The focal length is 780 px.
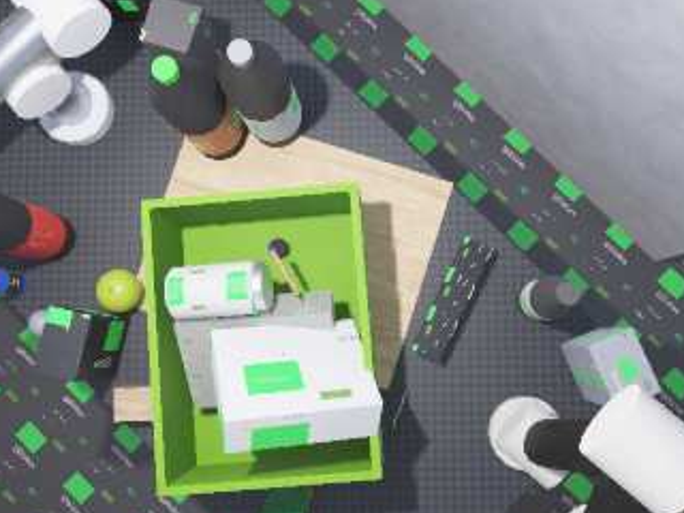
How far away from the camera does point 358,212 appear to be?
106.1 centimetres

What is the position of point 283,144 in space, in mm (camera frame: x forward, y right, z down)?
(1234, -93, -177)

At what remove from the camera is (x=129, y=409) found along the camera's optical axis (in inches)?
46.50

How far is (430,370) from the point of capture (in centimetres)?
120.2

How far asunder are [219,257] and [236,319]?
0.577 ft

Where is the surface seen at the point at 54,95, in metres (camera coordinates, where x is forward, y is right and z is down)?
(1.094, -0.398, -0.223)

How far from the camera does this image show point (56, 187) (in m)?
1.27

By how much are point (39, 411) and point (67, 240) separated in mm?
815

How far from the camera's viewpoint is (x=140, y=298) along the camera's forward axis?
1.21 metres

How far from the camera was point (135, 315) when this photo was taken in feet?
4.07

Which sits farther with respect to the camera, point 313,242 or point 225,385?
point 313,242

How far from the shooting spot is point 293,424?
3.208ft

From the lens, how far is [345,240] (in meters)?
1.23

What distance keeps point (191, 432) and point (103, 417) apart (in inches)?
30.04

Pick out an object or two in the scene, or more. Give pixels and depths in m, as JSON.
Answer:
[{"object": "box", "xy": [182, 33], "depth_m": 1.085}, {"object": "jar", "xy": [219, 289], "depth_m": 1.051}, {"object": "bottle", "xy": [9, 225], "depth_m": 1.060}]

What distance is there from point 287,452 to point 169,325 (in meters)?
0.27
